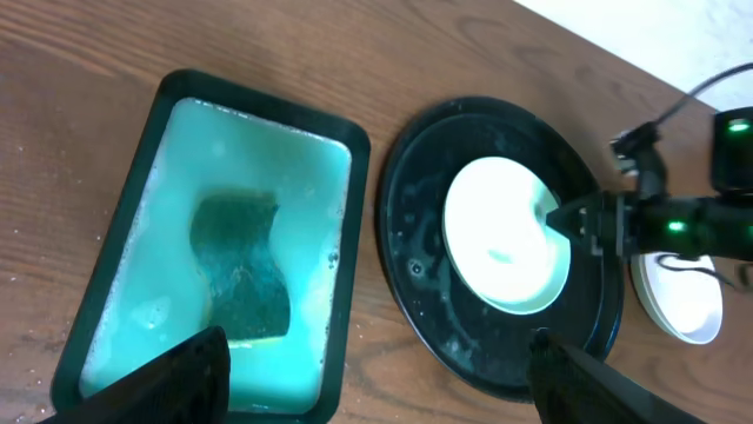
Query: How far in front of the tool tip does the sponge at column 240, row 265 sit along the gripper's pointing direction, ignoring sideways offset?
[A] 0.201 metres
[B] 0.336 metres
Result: [A] 0.201 metres
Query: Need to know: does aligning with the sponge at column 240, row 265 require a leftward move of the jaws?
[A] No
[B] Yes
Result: [B] Yes
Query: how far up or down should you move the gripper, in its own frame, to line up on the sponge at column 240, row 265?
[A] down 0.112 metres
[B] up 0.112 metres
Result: [A] down 0.112 metres
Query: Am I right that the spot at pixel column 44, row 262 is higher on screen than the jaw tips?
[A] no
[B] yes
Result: [B] yes
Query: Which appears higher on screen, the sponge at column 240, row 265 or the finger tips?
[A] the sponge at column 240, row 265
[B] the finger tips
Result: [A] the sponge at column 240, row 265
